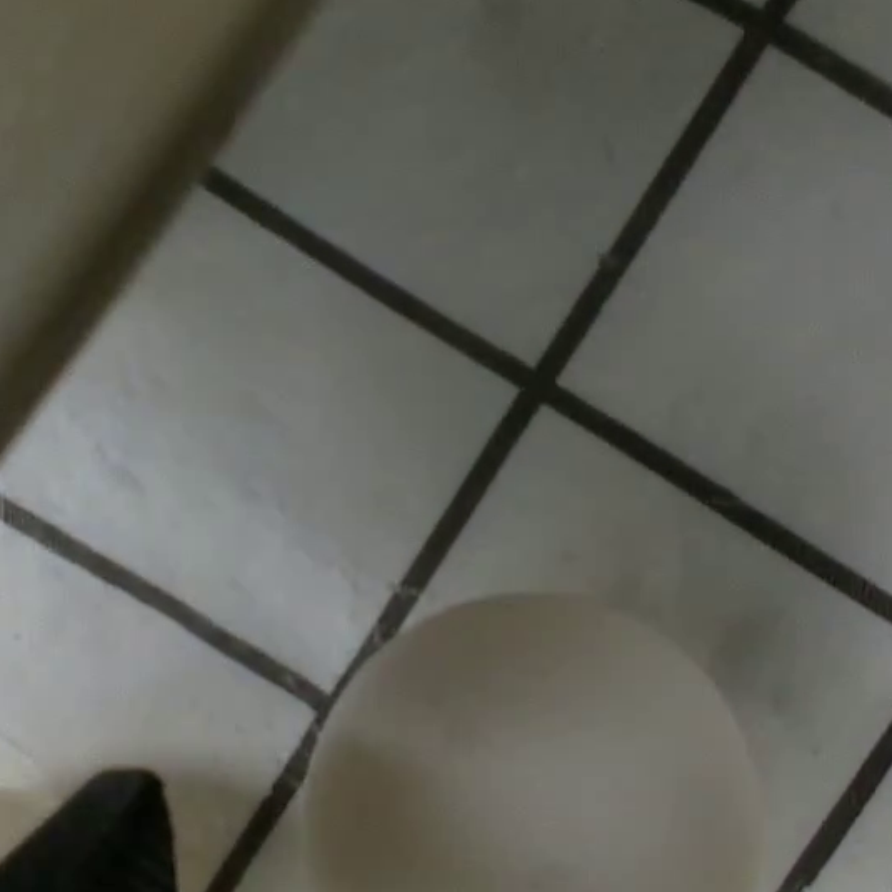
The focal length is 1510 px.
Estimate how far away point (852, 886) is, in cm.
14.8
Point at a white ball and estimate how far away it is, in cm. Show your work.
Pixel: (534, 821)
Edge pixels: (304, 826), (762, 826)
Size in pixels = 762 − 304 = 458 px
Real size ≈ 4.6 cm
Depth = focal length × real size ÷ size in pixels = 1510 × 4.6 ÷ 458 = 15.2 cm
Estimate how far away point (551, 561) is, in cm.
14.8
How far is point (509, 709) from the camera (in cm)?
15.0
